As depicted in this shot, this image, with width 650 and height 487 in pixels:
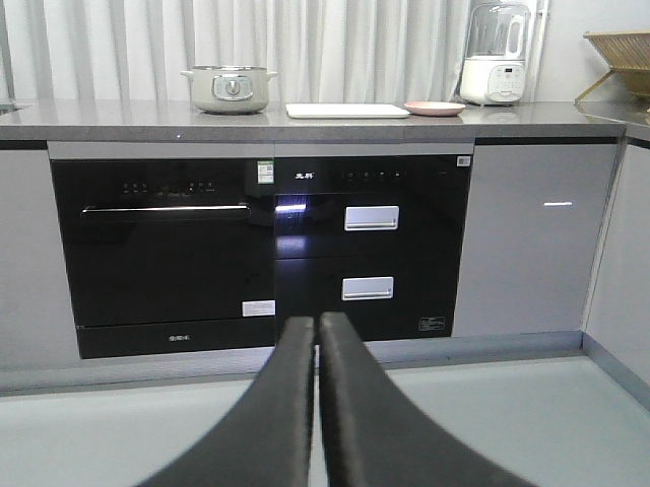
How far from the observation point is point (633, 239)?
150.7 centimetres

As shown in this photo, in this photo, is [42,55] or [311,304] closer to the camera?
[311,304]

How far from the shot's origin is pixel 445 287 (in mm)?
1632

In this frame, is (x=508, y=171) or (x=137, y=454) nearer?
(x=137, y=454)

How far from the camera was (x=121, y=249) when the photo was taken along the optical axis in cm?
143.5

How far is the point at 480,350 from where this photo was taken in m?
1.746

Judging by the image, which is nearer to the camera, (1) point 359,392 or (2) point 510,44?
(1) point 359,392

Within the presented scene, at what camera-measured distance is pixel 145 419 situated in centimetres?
145.9

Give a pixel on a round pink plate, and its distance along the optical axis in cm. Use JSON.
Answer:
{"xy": [435, 109], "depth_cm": 156.8}

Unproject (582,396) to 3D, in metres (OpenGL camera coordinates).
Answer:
(0.839, -0.545, -1.582)

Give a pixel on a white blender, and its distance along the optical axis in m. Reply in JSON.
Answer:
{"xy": [494, 56], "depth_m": 1.875}

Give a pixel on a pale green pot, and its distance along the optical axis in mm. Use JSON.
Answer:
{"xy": [230, 87], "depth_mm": 1499}

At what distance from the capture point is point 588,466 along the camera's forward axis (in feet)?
4.295

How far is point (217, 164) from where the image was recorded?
1395mm

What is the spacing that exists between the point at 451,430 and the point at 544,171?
81.1 cm

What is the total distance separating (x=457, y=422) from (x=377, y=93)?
1.249 metres

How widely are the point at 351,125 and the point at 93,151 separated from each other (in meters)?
0.698

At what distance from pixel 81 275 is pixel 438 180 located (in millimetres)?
1072

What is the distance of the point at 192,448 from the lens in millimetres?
68

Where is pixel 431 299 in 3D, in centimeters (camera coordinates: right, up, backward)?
(38.3, -25.4, -164.2)

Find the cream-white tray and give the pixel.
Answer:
(345,109)
